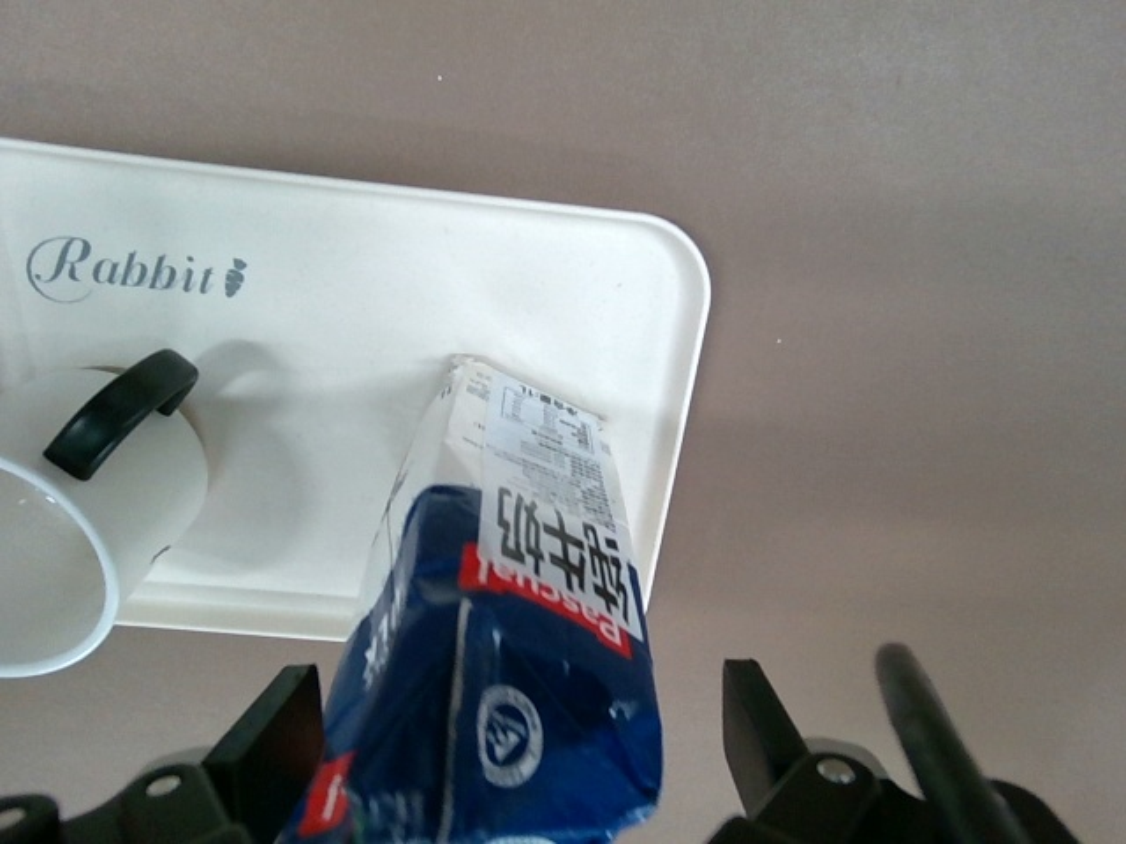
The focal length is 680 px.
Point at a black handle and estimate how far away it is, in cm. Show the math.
Position in the image: (159, 382)
Edge pixels: (56, 465), (187, 361)
Apparent size = sqrt((187 - 56)^2 + (465 - 361)^2) = 167 px
True size ≈ 5.8 cm
Distance from the camera = focal length * true size / apparent size = 680 * 5.8 / 167 = 23.6 cm
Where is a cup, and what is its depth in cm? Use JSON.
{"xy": [99, 496], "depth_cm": 22.5}
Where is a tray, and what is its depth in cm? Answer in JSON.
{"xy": [322, 299], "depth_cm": 28.0}
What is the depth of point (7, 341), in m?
0.281
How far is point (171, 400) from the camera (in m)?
0.260
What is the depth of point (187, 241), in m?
0.269
